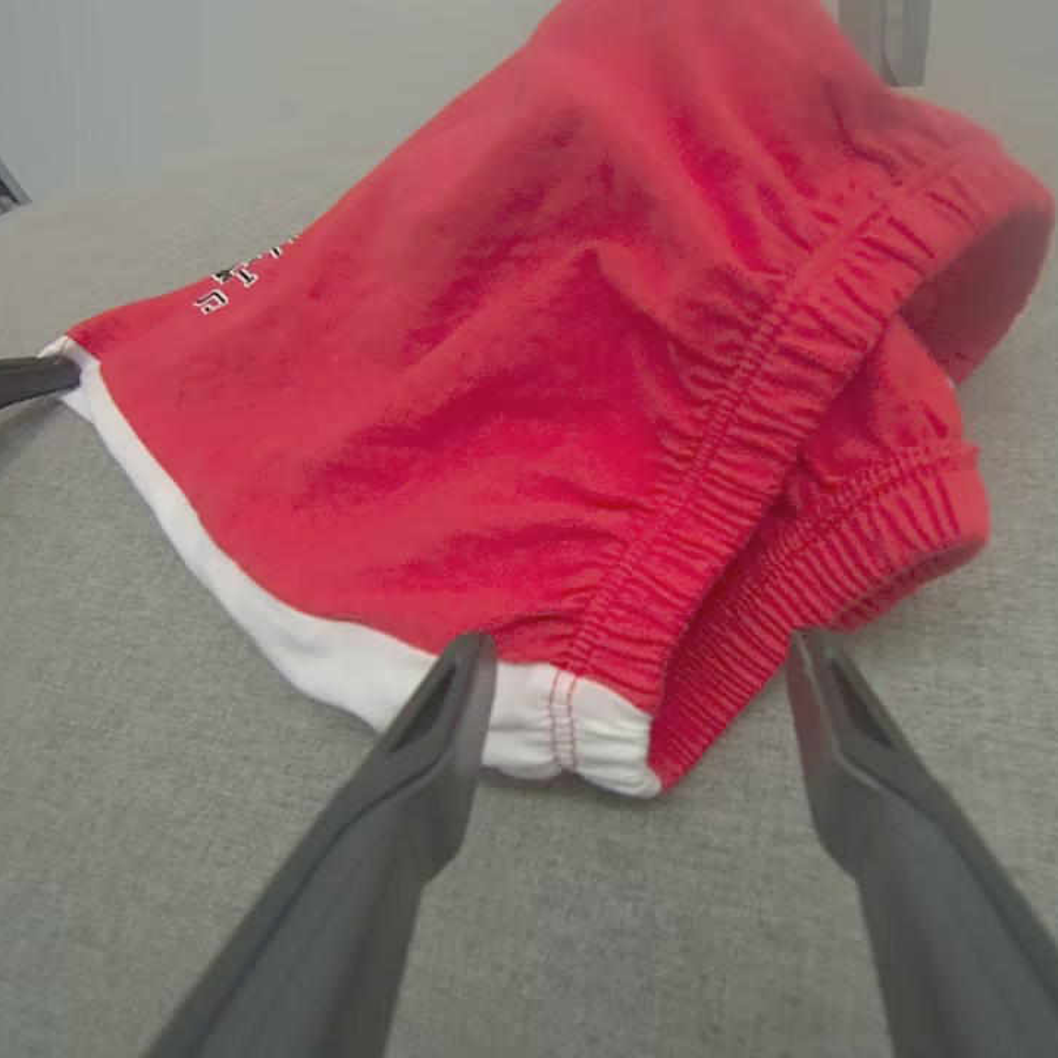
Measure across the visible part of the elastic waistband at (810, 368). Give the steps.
Actual span ≈ 12.1 cm
Edge pixels: (562, 666), (997, 144)
Span in pixels = √((997 - 562)² + (666 - 144)²) = 679 px
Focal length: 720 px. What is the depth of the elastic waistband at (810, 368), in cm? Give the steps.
Depth = focal length × actual span / span in pixels = 720 × 12.1 / 679 = 12.8 cm
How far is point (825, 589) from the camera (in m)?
0.127
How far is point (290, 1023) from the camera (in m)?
0.055
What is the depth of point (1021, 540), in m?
0.149
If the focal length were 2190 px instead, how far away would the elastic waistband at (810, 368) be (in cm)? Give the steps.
Depth = focal length × actual span / span in pixels = 2190 × 12.1 / 679 = 39.0 cm
